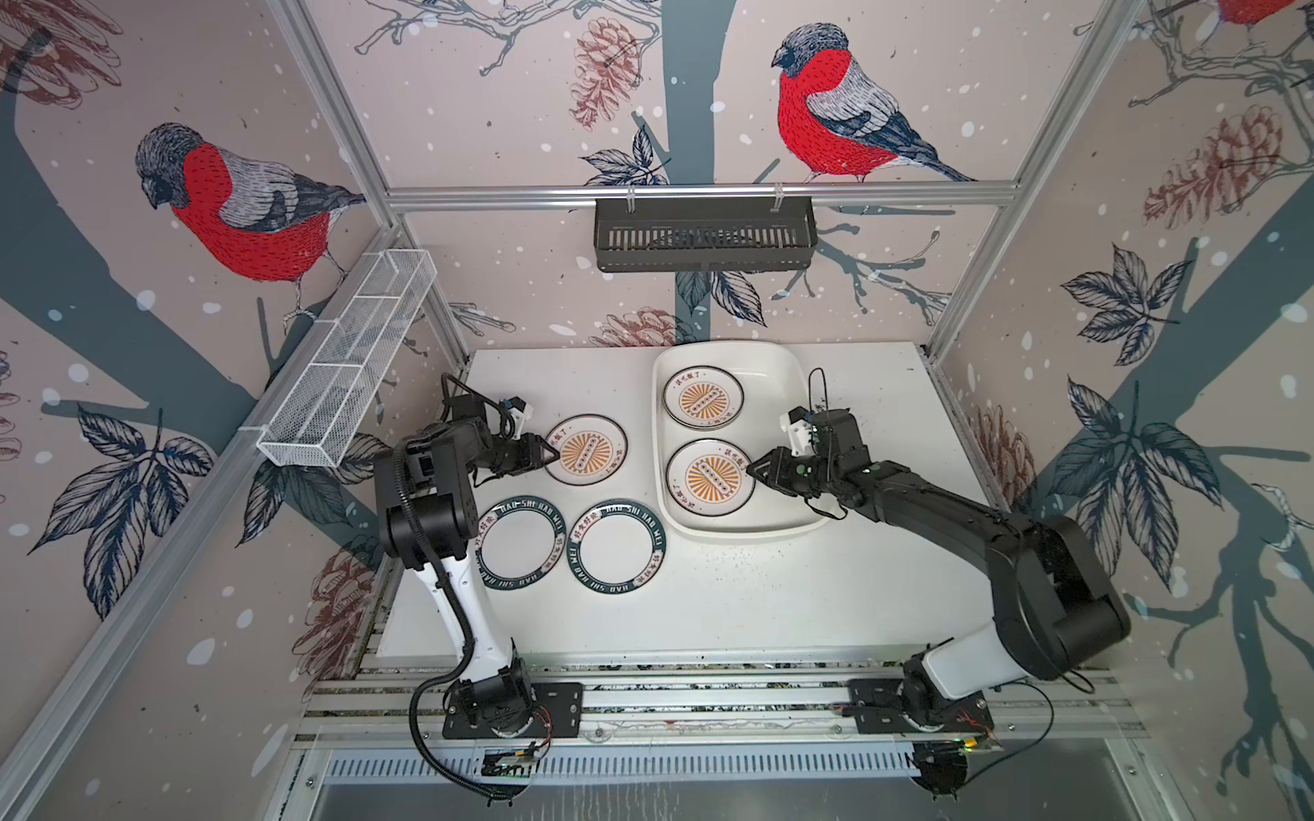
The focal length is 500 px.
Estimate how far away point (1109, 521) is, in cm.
76.2
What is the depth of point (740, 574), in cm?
88.8
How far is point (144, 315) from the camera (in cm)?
54.7
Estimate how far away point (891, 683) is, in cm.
76.3
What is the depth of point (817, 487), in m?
0.768
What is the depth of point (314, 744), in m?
0.729
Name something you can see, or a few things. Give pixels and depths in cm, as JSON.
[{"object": "black hanging wire basket", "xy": [629, 235], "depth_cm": 95.6}, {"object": "aluminium frame top bar", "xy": [398, 196], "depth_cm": 94.4}]
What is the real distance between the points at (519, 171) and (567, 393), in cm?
47.2
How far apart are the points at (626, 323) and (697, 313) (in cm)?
17.5
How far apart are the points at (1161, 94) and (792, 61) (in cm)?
50.3
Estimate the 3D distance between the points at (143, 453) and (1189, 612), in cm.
126.7
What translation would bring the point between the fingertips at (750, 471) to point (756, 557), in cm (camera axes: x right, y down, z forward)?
1.3, 15.9, 1.0
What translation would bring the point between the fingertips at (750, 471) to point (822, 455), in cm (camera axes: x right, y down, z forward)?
8.3, -4.8, -15.6
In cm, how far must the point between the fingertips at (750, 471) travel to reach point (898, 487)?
30.8
